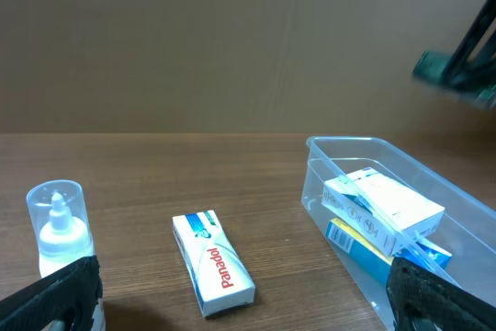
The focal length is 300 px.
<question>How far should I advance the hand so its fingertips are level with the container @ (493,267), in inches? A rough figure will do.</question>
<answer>The container @ (493,267) is 6 inches ahead.</answer>
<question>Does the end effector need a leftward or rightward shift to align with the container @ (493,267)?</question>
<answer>Right for the container @ (493,267).</answer>
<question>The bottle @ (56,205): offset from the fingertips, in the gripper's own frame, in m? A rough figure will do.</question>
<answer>In the tool frame, the offset from the fingertips to the bottle @ (56,205) is 0.12 meters left, 0.03 meters down and 0.08 meters forward.</answer>
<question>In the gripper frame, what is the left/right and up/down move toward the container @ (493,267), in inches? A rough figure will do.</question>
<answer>Move the gripper 10 inches right and 6 inches down.</answer>
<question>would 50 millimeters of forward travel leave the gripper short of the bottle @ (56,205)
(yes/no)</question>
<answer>Yes</answer>
